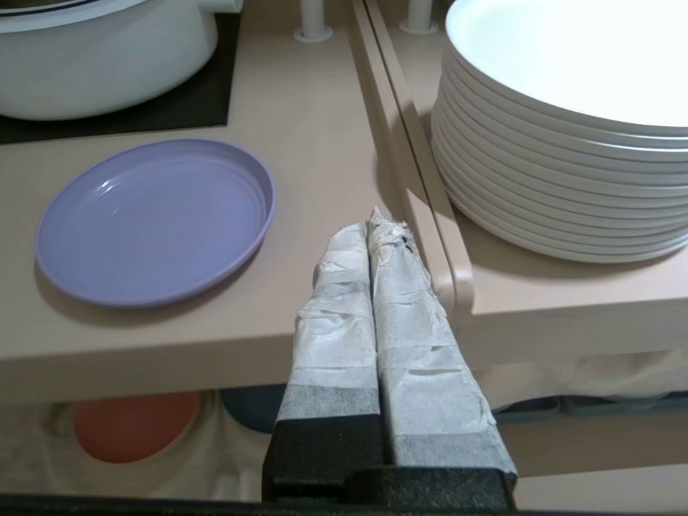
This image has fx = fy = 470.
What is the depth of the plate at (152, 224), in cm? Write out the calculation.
Real span ≈ 19.1 cm
Opposite edges: (36, 254), (274, 194)
Span in pixels = sqrt((274 - 36)^2 + (254 - 194)^2) = 245 px
Depth = focal length * real span / span in pixels = 470 * 19.1 / 245 = 36.6 cm
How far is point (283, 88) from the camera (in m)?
0.538
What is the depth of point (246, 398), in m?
0.701
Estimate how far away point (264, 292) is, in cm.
34.6
